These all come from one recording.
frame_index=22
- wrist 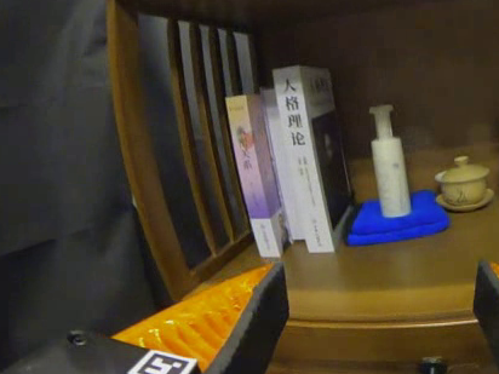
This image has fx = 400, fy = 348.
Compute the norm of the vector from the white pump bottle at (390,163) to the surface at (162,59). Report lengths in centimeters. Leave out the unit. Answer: 69.0
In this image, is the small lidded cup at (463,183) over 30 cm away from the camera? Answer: Yes.
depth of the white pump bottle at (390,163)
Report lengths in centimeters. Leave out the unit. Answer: 50.7
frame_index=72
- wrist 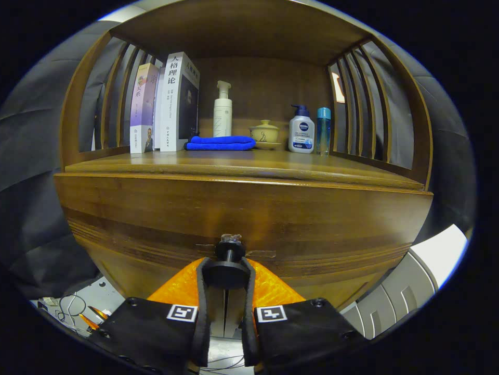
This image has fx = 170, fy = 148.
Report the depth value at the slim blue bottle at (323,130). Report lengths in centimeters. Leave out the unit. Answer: 37.4
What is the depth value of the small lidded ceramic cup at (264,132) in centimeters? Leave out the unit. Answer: 36.8
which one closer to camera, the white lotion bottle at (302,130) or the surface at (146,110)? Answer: surface at (146,110)
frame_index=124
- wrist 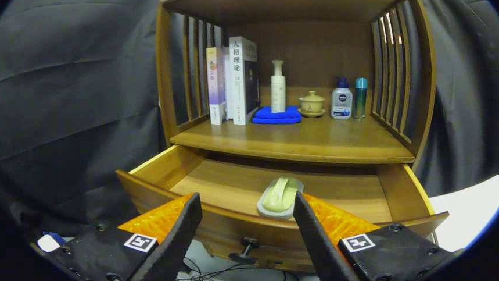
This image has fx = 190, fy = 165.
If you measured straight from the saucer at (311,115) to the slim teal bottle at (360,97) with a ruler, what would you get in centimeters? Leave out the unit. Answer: 16.1
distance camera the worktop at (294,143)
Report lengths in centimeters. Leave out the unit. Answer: 37.1
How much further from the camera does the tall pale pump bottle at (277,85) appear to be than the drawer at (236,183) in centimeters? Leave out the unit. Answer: 8.9
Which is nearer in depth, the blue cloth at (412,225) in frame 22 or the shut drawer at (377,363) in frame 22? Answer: shut drawer
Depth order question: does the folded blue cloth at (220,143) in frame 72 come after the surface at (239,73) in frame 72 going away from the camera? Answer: No.
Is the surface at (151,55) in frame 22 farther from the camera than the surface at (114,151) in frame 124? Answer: Yes.
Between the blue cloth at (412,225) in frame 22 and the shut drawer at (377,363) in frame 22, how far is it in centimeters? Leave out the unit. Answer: 21.4
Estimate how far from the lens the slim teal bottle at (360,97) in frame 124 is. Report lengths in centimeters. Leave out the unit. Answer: 46.8
